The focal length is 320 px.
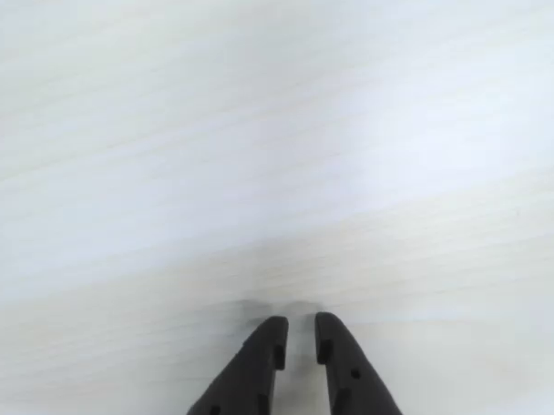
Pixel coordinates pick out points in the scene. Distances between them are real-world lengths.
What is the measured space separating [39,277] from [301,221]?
4.52 inches

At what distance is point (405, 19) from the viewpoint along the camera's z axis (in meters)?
0.126

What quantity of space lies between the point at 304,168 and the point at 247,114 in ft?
0.103

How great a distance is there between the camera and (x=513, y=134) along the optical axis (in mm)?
123

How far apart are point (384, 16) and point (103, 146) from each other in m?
0.121

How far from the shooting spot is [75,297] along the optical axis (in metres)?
0.128

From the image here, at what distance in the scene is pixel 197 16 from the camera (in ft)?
0.429

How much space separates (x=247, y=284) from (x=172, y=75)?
9.0 centimetres

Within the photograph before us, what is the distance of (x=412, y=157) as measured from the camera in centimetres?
12.4

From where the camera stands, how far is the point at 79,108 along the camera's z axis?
0.434 ft

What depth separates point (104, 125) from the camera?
0.131 m

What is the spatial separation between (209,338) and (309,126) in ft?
0.307

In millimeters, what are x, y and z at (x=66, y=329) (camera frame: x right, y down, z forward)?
(-90, 52, 127)

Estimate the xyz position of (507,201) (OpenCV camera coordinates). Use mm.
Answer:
(84, -2, 122)

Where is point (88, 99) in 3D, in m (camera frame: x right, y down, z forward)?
(-0.079, -0.045, 0.132)

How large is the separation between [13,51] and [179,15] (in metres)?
0.077

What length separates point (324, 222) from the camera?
0.124 meters

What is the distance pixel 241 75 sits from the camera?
12.8 cm
